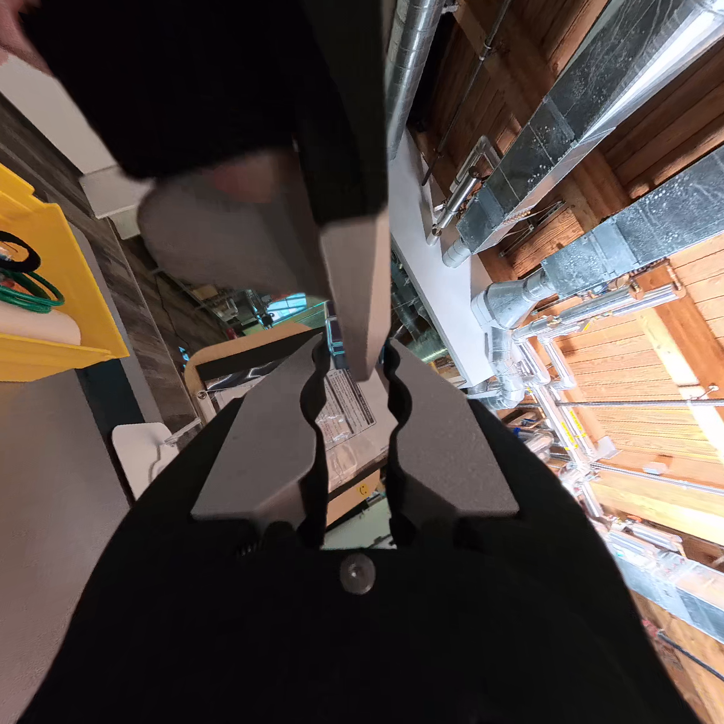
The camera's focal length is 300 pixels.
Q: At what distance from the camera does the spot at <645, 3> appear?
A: Looks like 113 centimetres.
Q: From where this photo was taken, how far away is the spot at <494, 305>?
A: Maybe 276 centimetres.
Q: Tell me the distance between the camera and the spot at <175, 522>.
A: Close to 6 centimetres.
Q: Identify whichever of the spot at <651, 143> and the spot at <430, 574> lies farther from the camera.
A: The spot at <651, 143> is farther.
